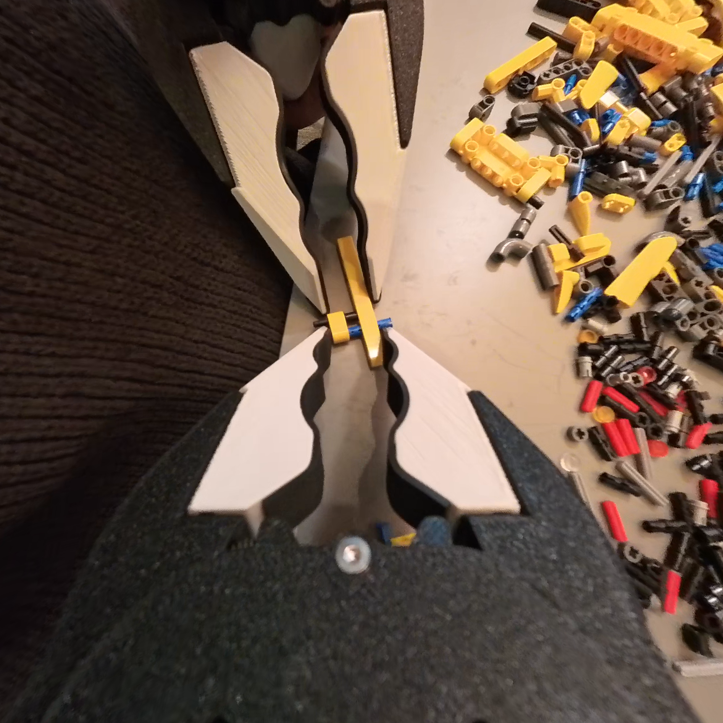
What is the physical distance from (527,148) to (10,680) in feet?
1.093

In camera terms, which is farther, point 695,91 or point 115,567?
point 695,91

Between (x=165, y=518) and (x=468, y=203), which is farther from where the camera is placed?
(x=468, y=203)

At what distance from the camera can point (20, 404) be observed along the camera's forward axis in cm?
8.0

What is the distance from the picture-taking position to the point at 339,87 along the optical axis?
0.364 ft

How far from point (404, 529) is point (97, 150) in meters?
0.178

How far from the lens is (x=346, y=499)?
140 millimetres

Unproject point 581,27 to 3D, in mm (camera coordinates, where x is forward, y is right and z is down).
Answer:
(197, 141, -214)

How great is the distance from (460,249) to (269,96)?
4.36 inches

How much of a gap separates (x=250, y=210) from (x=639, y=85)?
0.244 m

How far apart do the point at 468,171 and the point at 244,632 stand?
21.9cm

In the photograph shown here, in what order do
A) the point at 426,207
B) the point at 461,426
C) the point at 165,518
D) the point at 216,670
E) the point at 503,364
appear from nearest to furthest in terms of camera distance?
the point at 216,670 < the point at 165,518 < the point at 461,426 < the point at 503,364 < the point at 426,207

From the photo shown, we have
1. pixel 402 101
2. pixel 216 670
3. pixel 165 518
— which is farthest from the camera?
pixel 402 101

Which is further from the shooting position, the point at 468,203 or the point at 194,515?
the point at 468,203

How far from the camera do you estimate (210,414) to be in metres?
0.087

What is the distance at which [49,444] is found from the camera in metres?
0.087

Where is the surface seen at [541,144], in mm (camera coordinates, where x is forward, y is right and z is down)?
(186, 109, -131)

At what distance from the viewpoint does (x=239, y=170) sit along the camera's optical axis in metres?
0.117

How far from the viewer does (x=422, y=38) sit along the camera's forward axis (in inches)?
4.28

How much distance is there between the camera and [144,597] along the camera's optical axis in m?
0.050

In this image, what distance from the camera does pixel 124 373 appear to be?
10.1 cm

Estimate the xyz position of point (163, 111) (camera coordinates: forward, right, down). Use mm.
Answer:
(117, -75, -95)

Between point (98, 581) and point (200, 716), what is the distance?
30 millimetres
